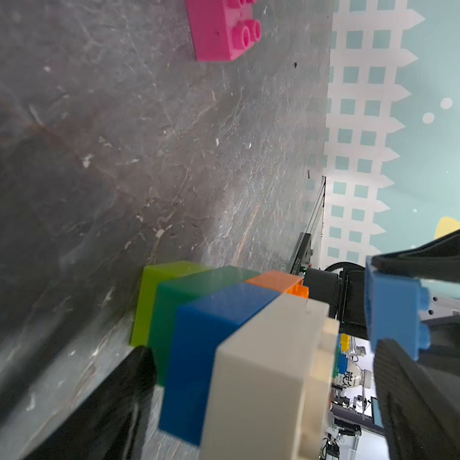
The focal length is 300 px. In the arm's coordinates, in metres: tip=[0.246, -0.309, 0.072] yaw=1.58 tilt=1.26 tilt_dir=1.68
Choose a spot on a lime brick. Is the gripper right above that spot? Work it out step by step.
Lime brick: at (149, 301)
Where the gripper would land: (158, 332)
Offset right in the image ≈ 0.013 m, ignoring height (the point only appears left of the landing spot because of the viewpoint)
Offset up in the image ≈ -0.001 m
Image right, in the arm's axes = (cos(yaw), sin(yaw)) = (cos(1.58), sin(1.58)) = (-0.009, 1.000)
Image up, in the arm's axes = (-sin(yaw), cos(yaw)) = (-1.000, -0.009)
Move = offset right × image right + offset up × image up = 0.013 × (-0.009, 1.000) + (-0.001) × (-1.000, -0.009) = (0.001, 0.013) m
Goal = tip + move = (0.246, -0.309) + (0.001, 0.013) = (0.247, -0.296) m
Length of the move = √(0.001² + 0.013²) = 0.013 m
Lined up (within 0.02 m)? 0.013 < 0.02, so yes
